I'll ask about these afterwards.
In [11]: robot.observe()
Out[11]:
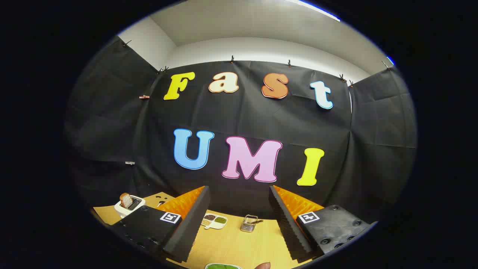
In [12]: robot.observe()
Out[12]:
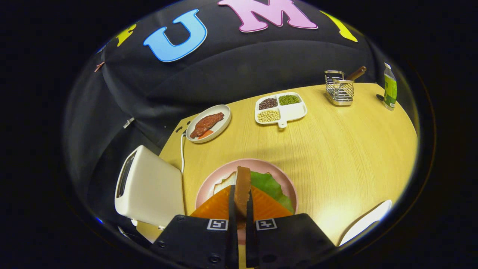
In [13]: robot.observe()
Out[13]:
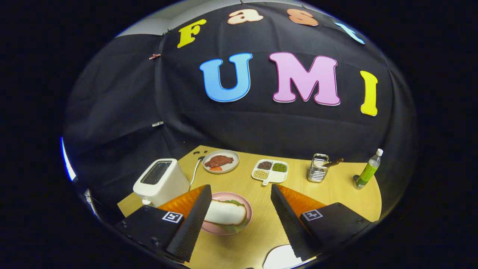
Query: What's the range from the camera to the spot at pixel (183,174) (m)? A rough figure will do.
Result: 0.42
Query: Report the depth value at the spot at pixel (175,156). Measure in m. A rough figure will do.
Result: 0.96
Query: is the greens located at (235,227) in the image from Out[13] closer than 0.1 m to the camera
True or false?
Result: False
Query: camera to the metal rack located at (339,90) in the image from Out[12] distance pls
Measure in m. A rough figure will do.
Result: 0.25
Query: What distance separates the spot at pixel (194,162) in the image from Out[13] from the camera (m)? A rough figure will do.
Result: 0.65
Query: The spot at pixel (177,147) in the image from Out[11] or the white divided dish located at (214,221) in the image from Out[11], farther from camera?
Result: spot at pixel (177,147) in the image from Out[11]
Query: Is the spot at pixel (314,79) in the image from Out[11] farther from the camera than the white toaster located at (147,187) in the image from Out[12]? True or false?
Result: True
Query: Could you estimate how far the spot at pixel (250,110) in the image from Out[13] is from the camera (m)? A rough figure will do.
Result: 0.62
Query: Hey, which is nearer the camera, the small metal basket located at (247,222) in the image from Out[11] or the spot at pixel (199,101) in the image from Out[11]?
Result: small metal basket located at (247,222) in the image from Out[11]
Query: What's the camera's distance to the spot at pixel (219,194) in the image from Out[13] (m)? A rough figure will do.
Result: 0.39
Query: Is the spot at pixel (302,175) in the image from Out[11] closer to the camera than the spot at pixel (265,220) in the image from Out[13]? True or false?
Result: False
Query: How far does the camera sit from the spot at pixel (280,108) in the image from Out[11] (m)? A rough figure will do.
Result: 0.75
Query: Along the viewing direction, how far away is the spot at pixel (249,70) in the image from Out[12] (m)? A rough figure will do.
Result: 0.41
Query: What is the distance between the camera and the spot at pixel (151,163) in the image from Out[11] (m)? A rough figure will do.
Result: 0.83
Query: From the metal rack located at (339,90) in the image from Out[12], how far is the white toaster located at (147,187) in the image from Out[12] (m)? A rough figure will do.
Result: 0.55
